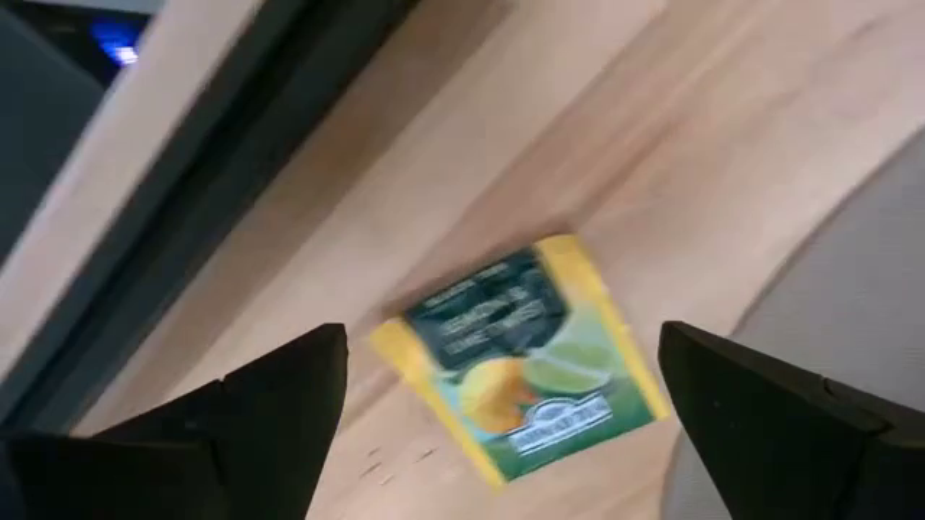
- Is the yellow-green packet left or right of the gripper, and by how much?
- Right by 0.3 cm
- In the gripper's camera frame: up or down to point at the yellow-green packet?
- Down
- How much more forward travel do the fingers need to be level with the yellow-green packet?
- 2.6 cm
